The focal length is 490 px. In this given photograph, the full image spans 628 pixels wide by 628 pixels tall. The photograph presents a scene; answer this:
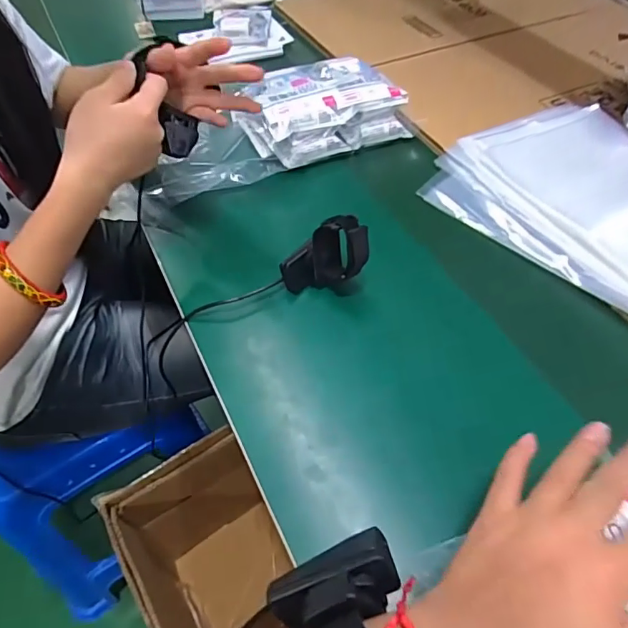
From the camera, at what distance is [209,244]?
21.51 inches

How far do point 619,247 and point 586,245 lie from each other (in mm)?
30

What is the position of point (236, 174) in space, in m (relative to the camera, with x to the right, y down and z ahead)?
(-0.093, -0.168, 0.595)

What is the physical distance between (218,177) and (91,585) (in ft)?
2.468

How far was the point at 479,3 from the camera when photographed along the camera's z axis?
89.0 cm

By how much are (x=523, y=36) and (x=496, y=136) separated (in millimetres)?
370

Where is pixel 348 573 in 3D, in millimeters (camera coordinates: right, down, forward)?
(18, 135, 257)

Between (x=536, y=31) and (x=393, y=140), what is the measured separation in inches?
16.67

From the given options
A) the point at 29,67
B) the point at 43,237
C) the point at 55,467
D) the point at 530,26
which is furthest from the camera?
the point at 530,26

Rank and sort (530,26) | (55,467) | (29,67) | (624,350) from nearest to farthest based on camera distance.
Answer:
(624,350) → (29,67) → (55,467) → (530,26)

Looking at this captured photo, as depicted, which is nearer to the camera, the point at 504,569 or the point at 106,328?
the point at 504,569

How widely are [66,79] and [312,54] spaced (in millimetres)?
398

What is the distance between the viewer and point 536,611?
227 mm

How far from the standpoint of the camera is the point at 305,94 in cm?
59.6

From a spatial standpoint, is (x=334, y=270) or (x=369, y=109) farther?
(x=369, y=109)

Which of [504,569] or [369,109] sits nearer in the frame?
[504,569]

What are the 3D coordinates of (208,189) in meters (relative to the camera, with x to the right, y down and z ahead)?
(-0.124, -0.145, 0.580)

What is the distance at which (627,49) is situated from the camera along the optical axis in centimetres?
80.4

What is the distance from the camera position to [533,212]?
543 millimetres

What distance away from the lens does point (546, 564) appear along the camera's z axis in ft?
0.768

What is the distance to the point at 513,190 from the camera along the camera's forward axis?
56.7 cm

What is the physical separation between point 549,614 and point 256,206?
0.481m

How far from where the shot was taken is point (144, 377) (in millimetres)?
656
